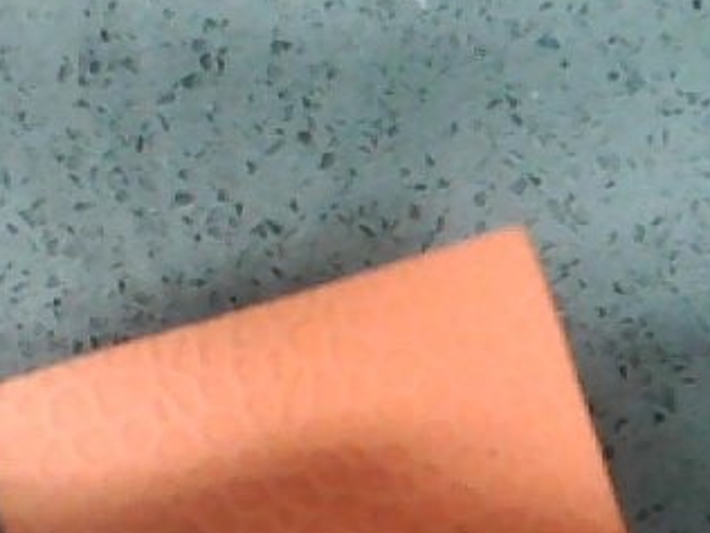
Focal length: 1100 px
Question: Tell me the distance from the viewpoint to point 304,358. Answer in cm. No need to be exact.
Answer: 11 centimeters or so.

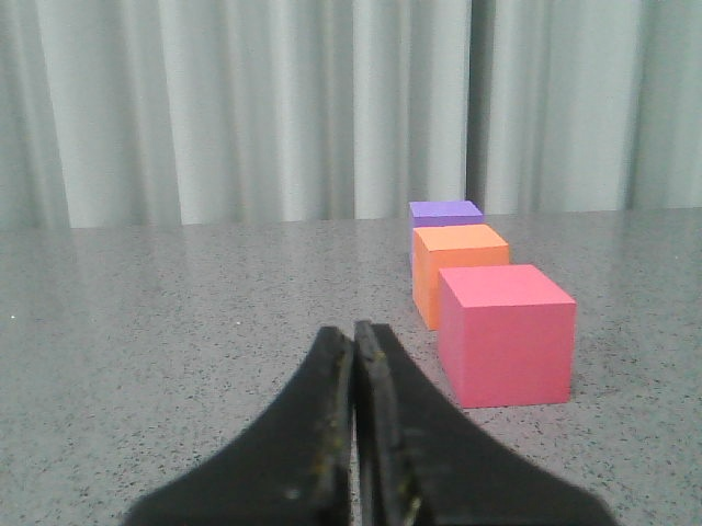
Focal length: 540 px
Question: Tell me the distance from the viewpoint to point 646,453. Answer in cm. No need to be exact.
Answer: 26 centimeters or so.

